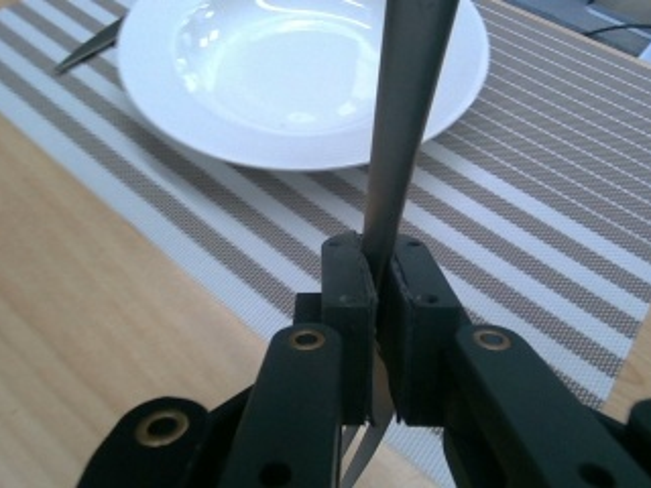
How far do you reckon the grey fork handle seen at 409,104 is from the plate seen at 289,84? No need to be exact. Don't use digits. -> Twenty-four centimetres
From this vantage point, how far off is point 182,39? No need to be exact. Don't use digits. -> Twenty-seven centimetres
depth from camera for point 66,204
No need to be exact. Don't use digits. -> Twenty-four centimetres
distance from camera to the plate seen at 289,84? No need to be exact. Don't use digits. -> Twenty-eight centimetres
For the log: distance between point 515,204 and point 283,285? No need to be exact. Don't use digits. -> Thirteen centimetres
